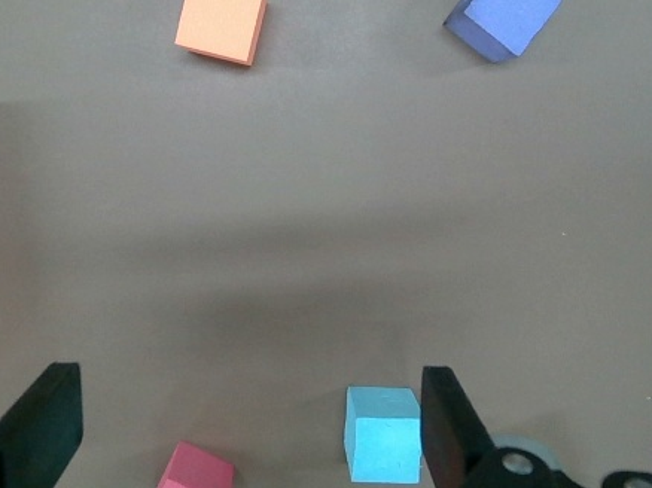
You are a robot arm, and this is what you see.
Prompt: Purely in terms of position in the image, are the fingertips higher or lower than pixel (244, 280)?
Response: Lower

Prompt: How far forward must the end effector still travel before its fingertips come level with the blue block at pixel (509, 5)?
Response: About 30.7 cm

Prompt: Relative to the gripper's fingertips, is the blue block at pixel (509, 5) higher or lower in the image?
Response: Higher

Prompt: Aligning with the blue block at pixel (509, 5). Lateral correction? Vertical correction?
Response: 18.4 cm right; 16.0 cm up

